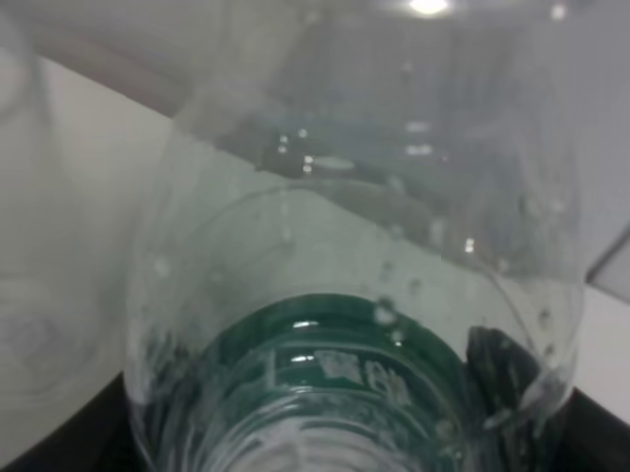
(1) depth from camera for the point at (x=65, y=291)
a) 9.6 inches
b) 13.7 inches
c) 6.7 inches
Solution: a
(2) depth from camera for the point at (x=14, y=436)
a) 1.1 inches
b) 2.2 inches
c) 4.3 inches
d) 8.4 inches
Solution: d
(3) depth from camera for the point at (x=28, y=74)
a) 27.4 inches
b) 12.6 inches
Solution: b
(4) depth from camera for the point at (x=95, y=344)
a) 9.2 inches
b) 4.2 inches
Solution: a
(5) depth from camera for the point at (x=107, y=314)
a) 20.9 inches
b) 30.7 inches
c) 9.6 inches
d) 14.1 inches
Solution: c
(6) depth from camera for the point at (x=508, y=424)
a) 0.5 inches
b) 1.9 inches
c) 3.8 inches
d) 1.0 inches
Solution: c
